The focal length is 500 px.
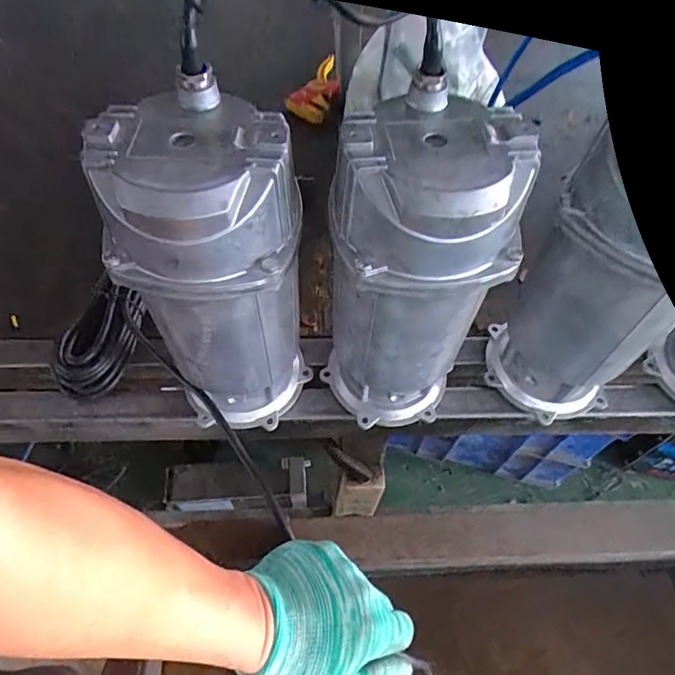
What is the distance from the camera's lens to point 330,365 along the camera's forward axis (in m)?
0.541

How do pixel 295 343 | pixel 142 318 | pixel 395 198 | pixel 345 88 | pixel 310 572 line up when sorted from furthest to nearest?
pixel 345 88
pixel 142 318
pixel 295 343
pixel 310 572
pixel 395 198

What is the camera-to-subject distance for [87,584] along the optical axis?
21.9cm

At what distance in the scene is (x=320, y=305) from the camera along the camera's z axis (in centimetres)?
60.2

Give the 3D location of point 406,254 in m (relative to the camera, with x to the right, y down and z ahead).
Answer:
(0.044, -0.053, 0.321)

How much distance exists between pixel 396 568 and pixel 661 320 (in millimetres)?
305

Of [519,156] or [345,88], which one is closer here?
[519,156]

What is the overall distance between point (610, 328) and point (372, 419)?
23.4 cm

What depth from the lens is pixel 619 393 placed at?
0.555 meters

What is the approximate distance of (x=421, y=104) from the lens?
0.324m

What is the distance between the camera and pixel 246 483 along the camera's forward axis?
123.7 cm

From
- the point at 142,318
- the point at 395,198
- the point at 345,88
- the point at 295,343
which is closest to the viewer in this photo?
the point at 395,198

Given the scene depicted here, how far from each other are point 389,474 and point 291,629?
1.023 metres

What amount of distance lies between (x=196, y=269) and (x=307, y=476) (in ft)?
3.148

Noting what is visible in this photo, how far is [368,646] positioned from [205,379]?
0.240m

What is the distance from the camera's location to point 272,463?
120.1 centimetres

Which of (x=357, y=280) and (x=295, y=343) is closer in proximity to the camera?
(x=357, y=280)

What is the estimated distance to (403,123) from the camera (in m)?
0.320

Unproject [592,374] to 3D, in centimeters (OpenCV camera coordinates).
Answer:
(23.3, 3.4, 45.9)

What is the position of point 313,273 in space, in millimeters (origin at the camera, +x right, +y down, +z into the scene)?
(-30, -80, 631)

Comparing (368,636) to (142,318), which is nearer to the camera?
(368,636)

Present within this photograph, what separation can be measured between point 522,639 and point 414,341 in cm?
33.9

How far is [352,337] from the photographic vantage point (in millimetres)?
435
